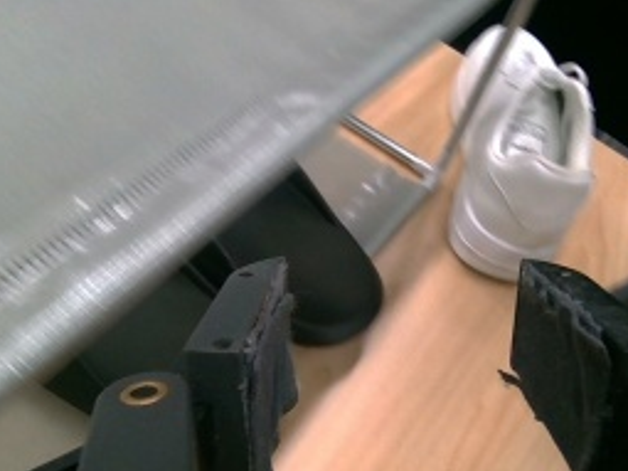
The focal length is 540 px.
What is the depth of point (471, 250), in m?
0.39
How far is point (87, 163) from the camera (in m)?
0.15
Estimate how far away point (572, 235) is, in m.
0.46
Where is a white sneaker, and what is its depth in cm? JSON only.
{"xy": [525, 186], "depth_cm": 34.4}
